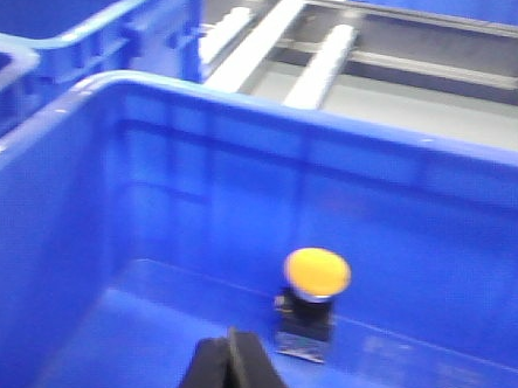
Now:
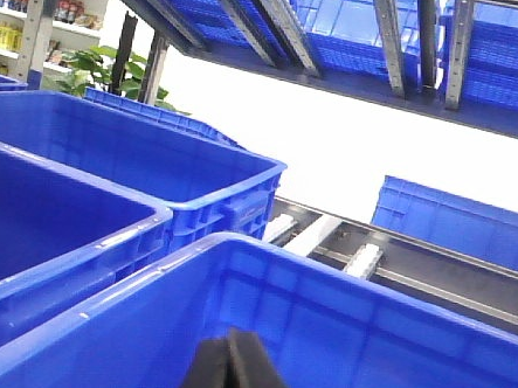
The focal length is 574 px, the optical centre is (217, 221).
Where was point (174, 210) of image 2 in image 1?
[44, 52]
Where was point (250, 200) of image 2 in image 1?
[161, 10]
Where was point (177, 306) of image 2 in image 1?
[52, 187]
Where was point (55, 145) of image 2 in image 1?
out of view
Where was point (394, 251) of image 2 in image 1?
[371, 28]
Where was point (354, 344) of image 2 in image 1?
[289, 185]
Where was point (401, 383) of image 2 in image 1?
[350, 222]
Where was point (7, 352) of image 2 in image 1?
out of view
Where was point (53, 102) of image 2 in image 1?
out of view
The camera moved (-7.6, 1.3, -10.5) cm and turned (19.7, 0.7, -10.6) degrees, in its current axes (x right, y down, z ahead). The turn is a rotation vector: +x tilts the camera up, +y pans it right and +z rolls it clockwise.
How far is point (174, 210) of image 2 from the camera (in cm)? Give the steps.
In image 1: (44, 52)
Lens distortion: small
Without the rotation = (44, 52) rotated by (-19.7, -0.7, 10.6) degrees = (60, 225)
Parallax in x = 60 − 174 = -114 px
Pixels from centre = 60 − 217 = -157 px
Depth = (focal length × move right − pixels from centre × move ahead) ÷ parallax = (574 × (-7.6) − (-157) × (-10.5)) ÷ (-114) = (-4362.4 − 1648.5) ÷ (-114) = -6010.9 ÷ (-114) = 52.7 cm
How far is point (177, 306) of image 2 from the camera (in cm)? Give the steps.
In image 1: (52, 187)
Lens distortion: small
Without the rotation = (52, 187) rotated by (-19.7, -0.7, 10.6) degrees = (30, 356)
Parallax in x = 30 − 177 = -147 px
Pixels from centre = 30 − 217 = -187 px
Depth = (focal length × move right − pixels from centre × move ahead) ÷ parallax = (574 × (-7.6) − (-187) × (-10.5)) ÷ (-147) = (-4362.4 − 1963.5) ÷ (-147) = -6325.9 ÷ (-147) = 43.0 cm
